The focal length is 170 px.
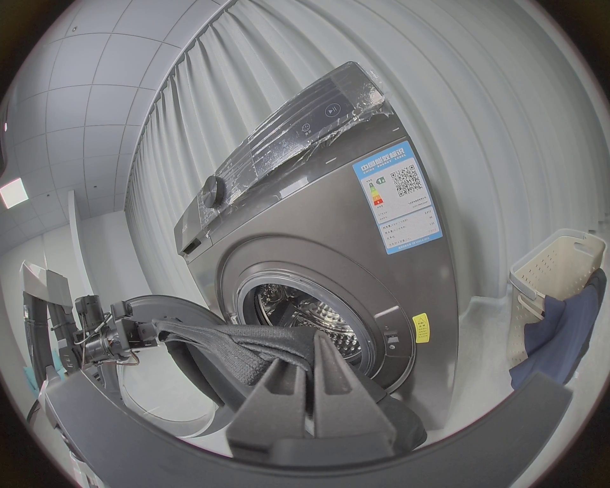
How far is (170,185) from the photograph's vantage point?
1.250 metres

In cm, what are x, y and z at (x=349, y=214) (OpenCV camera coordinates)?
(5.1, -3.5, 19.0)

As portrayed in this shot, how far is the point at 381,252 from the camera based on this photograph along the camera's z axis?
18.6cm

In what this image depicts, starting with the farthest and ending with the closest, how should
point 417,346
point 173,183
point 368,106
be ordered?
point 173,183, point 417,346, point 368,106

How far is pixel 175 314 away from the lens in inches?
12.62

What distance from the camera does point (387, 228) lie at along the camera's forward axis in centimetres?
17.5

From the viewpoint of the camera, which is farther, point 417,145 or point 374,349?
point 417,145

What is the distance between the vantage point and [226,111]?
80.7 centimetres

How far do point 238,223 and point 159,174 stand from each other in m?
1.969

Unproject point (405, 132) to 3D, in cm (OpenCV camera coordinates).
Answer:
(10.5, -11.8, 13.7)

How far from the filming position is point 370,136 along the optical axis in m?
0.153

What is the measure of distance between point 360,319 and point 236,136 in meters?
1.065

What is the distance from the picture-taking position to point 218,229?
301 millimetres

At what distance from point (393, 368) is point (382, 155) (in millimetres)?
334

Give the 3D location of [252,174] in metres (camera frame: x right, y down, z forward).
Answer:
(-0.078, -0.101, 0.224)

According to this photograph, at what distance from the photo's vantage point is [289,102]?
0.178 metres

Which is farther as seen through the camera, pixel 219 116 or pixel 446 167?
pixel 219 116

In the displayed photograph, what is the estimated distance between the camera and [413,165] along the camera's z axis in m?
0.144

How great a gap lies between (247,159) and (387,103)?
20.0 centimetres

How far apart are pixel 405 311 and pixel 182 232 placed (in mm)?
517

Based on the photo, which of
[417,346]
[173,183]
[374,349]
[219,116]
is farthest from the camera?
[173,183]

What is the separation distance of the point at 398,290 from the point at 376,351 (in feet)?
0.426

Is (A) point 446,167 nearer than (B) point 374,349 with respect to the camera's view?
No
